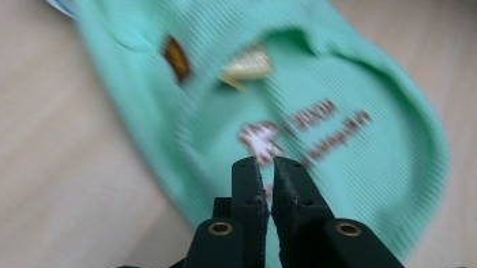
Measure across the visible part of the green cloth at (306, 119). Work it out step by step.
Real size ≈ 18.6 cm
Endpoints: (108, 88), (446, 142)
Size in the image = √((446 − 108)² + (142 − 88)²) = 342 px
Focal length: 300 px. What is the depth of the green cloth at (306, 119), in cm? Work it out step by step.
Distance from the camera = focal length × real size / size in the image = 300 × 18.6 / 342 = 16.3 cm
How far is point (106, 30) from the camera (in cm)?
15.5
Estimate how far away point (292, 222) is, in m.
0.076
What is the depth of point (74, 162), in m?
0.140
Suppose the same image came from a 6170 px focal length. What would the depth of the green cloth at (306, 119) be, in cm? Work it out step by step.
Distance from the camera = focal length × real size / size in the image = 6170 × 18.6 / 342 = 335.6 cm
